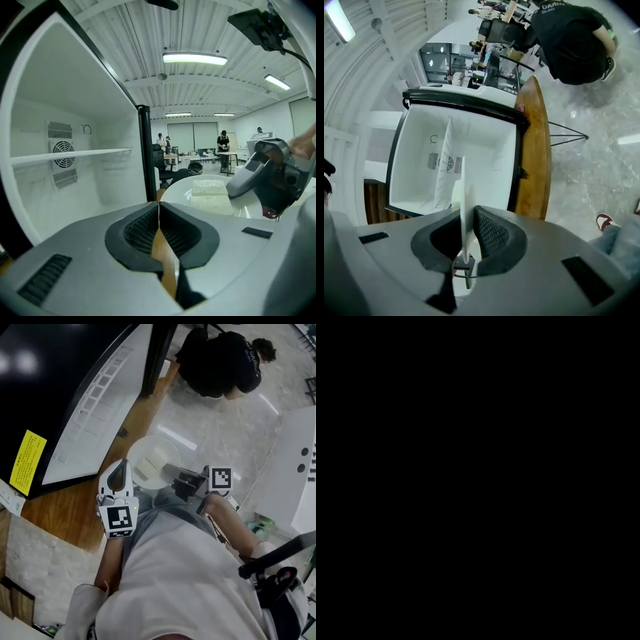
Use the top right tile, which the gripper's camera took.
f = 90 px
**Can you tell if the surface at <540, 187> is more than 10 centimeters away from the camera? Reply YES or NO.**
YES

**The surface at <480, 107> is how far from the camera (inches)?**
13.2 inches

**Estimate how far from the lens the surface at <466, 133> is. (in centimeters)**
46.5 centimeters

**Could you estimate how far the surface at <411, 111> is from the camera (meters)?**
0.287 meters

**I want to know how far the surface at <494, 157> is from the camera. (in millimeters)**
532 millimeters

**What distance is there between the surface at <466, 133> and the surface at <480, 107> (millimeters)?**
167 millimeters

